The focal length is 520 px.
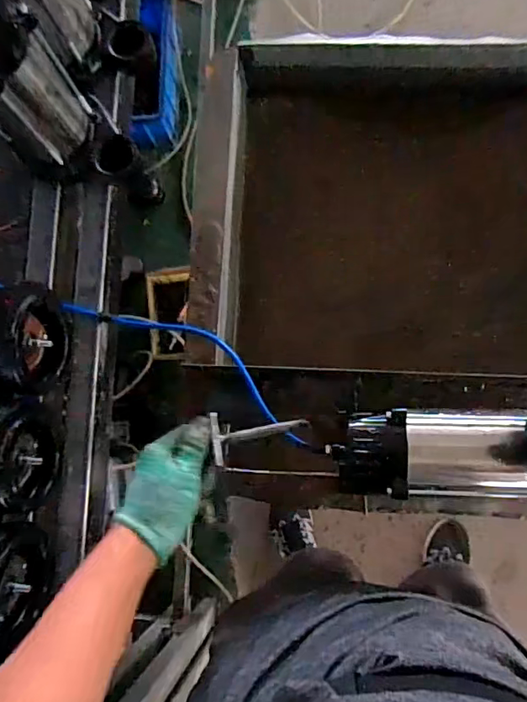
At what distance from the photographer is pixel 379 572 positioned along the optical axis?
1.247 meters

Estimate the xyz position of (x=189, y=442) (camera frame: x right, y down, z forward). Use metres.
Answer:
(-0.070, 0.091, 0.509)

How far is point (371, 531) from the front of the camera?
1275 millimetres

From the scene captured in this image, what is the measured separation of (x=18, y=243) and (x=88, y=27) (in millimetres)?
277

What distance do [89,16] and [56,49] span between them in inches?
2.49

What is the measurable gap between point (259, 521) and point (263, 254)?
0.754m

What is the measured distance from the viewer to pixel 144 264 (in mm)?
1510

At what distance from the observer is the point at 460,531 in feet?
4.090

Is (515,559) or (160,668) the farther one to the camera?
(515,559)

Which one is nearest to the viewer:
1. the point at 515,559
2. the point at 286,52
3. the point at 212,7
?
the point at 286,52

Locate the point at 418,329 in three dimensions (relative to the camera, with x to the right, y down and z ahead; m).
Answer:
(0.235, -0.030, 0.775)

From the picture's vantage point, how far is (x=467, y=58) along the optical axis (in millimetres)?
695

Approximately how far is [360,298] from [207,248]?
26.5cm

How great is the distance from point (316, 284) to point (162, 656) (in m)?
0.749

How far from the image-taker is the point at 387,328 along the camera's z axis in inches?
30.98

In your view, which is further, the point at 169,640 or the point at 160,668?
the point at 169,640

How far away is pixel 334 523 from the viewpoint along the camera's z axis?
1307 millimetres

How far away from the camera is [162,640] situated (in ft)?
3.369

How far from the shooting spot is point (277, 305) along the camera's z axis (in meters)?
0.807

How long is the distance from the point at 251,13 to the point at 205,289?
1.303 meters

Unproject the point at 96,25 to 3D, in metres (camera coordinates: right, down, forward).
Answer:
(-0.205, -0.401, 0.682)

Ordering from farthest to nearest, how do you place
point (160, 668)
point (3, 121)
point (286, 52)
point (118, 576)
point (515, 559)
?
point (515, 559) → point (160, 668) → point (286, 52) → point (3, 121) → point (118, 576)
